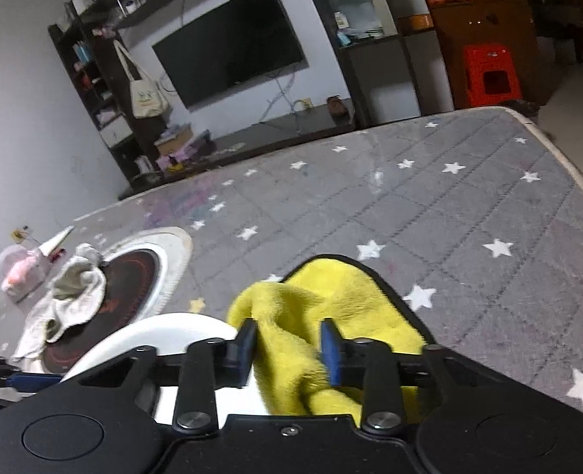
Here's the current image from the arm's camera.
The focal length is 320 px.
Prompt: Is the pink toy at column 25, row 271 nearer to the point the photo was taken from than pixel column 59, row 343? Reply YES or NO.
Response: NO.

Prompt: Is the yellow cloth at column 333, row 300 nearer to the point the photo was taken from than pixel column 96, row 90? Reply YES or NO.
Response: YES.

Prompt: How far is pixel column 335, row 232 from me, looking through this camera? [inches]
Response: Around 11.7 in.

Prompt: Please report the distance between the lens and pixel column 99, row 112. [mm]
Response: Around 2182 mm.

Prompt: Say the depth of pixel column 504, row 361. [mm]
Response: Around 141 mm.

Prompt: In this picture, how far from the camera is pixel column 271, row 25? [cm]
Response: Around 181.7 cm.

